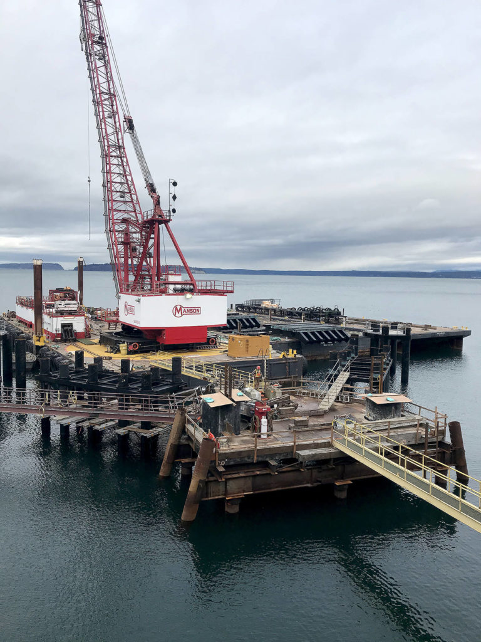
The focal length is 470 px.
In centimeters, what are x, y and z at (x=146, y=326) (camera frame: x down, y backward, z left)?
(55, -4312, 861)

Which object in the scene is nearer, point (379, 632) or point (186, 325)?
point (379, 632)

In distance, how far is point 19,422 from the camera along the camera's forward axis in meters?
34.3

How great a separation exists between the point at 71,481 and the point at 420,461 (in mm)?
18165

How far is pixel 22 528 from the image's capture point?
20.5m

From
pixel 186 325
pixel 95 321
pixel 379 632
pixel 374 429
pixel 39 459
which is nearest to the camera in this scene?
pixel 379 632

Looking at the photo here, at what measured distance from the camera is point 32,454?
28500 millimetres

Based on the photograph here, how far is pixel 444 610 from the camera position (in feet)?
53.4

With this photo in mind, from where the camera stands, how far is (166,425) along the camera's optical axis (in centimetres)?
2825

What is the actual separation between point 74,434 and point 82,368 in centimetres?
452

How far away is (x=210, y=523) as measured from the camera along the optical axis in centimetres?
2075

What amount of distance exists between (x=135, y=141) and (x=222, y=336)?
27.5 m

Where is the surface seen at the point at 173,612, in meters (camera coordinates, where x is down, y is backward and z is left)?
(9.97, -16.03, 2.28)

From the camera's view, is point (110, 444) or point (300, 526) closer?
point (300, 526)

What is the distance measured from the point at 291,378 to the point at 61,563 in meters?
21.5

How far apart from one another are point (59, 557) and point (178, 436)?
7.67m

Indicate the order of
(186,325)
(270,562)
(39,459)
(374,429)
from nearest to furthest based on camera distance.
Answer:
1. (270,562)
2. (374,429)
3. (39,459)
4. (186,325)

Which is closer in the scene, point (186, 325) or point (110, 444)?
point (110, 444)

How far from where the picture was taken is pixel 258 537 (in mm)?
19922

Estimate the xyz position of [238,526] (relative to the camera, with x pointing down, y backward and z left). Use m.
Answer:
(9.00, -20.52, 0.10)

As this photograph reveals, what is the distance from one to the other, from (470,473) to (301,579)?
1404cm

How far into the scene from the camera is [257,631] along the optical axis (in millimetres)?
15414

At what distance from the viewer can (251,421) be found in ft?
77.4
